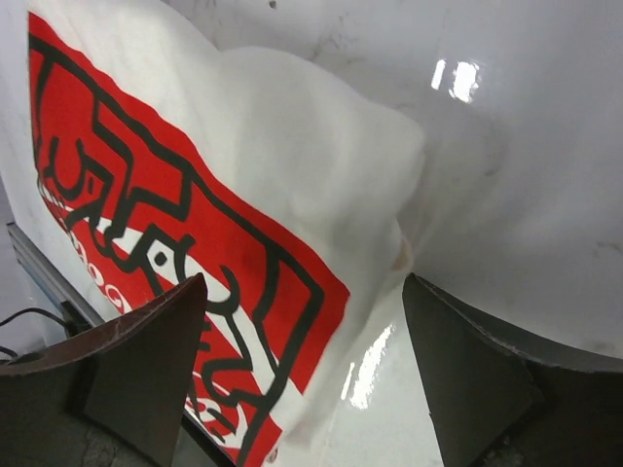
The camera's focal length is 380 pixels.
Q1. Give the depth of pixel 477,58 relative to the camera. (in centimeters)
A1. ~11 centimeters

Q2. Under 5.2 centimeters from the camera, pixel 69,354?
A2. nope

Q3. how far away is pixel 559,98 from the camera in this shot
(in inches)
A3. ~4 inches

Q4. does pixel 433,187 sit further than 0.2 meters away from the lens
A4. nope

